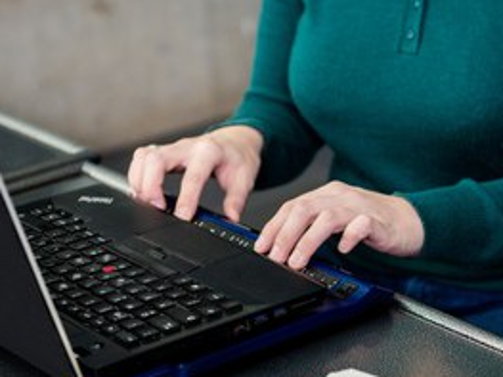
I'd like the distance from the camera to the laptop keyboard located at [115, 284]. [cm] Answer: Around 144.2 centimeters
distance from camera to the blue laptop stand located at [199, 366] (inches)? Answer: Around 54.5 inches
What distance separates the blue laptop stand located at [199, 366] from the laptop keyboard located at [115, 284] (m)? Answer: Around 0.107 meters
